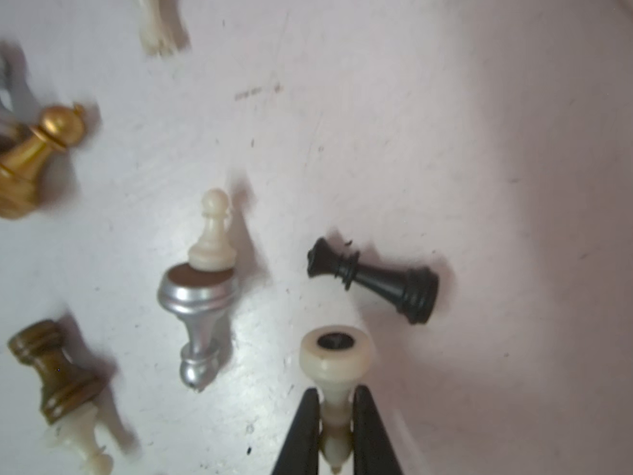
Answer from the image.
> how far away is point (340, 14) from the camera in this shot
11 centimetres
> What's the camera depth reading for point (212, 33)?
12 centimetres
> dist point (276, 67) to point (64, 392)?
13 centimetres
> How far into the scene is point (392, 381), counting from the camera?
12 centimetres
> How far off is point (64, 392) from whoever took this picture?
12 centimetres
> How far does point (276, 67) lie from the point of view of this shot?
12 centimetres
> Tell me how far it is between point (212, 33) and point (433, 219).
10 centimetres
